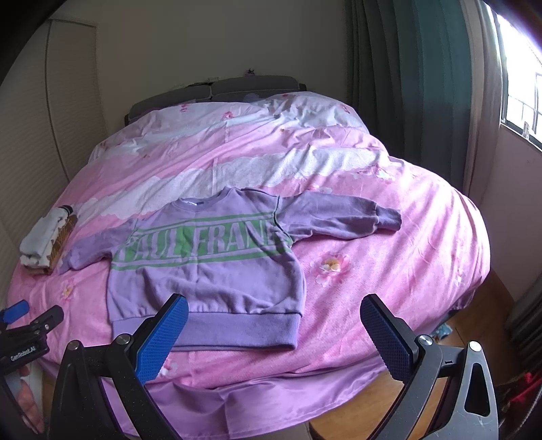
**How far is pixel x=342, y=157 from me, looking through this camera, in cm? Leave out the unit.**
58.4

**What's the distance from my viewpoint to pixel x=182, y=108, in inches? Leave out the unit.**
32.5

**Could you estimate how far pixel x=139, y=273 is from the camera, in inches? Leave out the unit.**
13.9

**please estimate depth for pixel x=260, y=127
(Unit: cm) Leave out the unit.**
72.5

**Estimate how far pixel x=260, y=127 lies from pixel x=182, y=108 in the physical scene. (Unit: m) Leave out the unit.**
0.464

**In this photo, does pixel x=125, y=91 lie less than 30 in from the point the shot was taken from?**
No.

